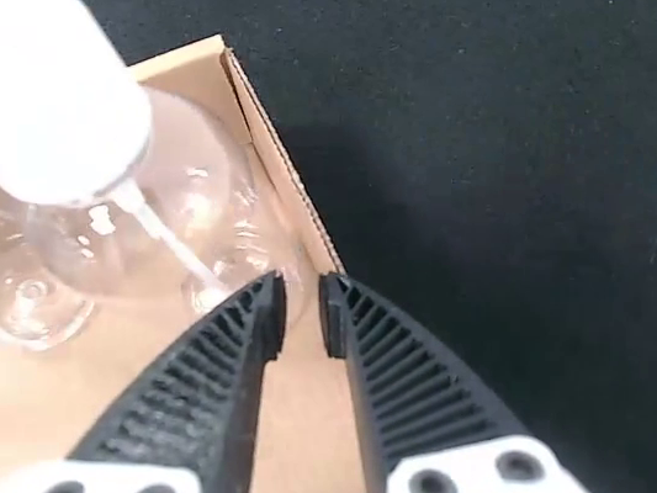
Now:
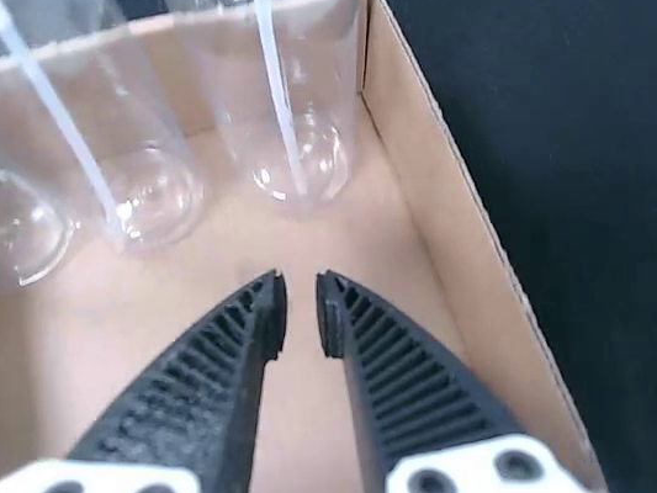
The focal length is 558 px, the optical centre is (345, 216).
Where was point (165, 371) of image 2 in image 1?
on the gripper
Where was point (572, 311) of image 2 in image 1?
[489, 347]
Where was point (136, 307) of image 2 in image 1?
[41, 409]
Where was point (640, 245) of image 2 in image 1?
[553, 266]
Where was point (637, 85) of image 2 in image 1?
[540, 90]
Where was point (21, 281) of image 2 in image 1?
out of view
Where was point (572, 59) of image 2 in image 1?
[470, 71]
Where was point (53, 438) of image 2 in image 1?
out of view
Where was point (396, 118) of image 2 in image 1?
[278, 177]
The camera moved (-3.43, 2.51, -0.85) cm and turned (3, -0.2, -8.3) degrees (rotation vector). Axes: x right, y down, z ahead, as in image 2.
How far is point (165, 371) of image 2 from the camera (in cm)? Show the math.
In image 1: it moves with the camera, so can't triangulate
Estimated depth ≈ 9.7 cm
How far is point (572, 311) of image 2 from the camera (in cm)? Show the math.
In image 1: (489, 347)
Lens distortion: small
Without the rotation = (489, 347) rotated by (-3, 0.2, 8.3) degrees = (470, 398)
Shift in x = 470 - 572 = -102 px
Pixels from centre = 470 - 345 = 125 px
Depth = (focal length × move right - pixels from centre × move ahead) / shift = (558 × (-3.43) - 125 × (-0.85)) / (-102) = (-1913.94 - (-106.25)) / (-102) = -1807.69 / (-102) = 17.7 cm
